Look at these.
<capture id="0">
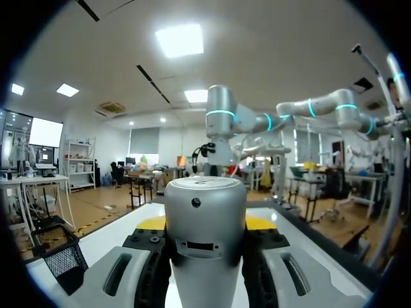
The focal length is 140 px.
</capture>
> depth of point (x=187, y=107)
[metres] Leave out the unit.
3.82
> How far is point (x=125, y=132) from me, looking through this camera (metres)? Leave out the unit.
5.32
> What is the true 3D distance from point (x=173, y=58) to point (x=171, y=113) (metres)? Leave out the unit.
2.36
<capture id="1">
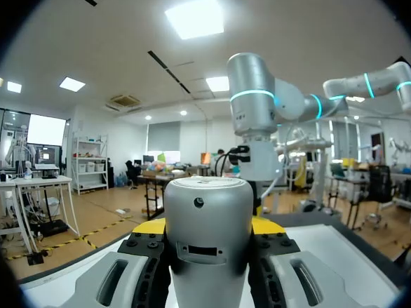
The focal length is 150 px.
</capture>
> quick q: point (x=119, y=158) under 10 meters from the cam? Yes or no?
yes
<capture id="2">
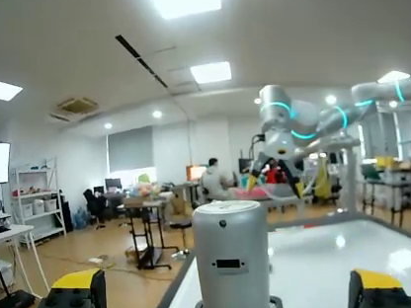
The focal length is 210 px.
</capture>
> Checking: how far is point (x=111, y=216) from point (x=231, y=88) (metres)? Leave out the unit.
4.31
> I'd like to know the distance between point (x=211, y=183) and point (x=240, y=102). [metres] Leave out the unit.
1.96
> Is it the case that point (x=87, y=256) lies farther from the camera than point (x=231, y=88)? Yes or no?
no
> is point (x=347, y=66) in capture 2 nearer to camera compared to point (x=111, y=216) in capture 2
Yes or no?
yes
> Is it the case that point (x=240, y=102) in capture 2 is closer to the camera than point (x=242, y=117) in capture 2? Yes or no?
yes
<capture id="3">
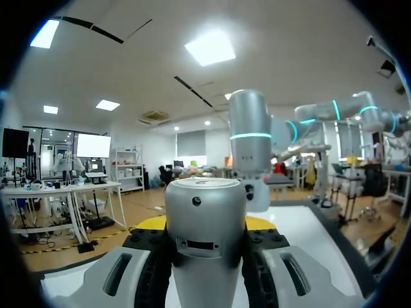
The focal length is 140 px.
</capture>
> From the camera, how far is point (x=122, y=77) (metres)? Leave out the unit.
1.86
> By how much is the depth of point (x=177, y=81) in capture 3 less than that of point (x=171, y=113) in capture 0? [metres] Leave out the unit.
1.65
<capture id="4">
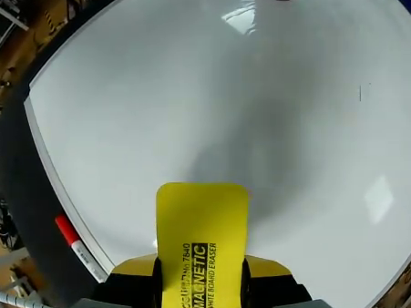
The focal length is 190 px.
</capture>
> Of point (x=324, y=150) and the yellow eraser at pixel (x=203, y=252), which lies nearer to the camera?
yellow eraser at pixel (x=203, y=252)
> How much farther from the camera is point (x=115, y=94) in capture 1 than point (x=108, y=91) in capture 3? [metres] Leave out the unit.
0.95
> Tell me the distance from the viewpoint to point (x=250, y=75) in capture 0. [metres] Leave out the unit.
2.20
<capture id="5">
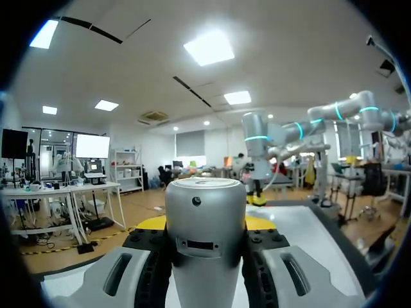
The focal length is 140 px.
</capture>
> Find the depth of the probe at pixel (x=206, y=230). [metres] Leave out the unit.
0.07
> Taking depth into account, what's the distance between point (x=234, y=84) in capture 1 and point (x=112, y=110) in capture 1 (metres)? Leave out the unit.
5.13
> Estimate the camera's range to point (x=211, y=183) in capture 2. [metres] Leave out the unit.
4.13
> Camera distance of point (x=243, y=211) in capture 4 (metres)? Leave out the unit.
0.09
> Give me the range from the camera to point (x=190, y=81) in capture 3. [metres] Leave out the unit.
2.41
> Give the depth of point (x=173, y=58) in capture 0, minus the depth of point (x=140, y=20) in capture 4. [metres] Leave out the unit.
1.56
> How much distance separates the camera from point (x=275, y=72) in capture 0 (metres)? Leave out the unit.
1.97
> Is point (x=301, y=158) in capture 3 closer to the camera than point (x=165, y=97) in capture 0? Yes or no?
no
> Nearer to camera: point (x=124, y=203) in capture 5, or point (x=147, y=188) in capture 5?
point (x=124, y=203) in capture 5
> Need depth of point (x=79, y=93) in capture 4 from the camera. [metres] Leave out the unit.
0.18
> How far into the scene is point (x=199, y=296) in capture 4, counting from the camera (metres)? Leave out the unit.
0.08
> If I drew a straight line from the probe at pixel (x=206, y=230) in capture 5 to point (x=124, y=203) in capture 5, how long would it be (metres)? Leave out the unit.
3.76
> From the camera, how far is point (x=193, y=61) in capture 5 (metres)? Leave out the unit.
1.81
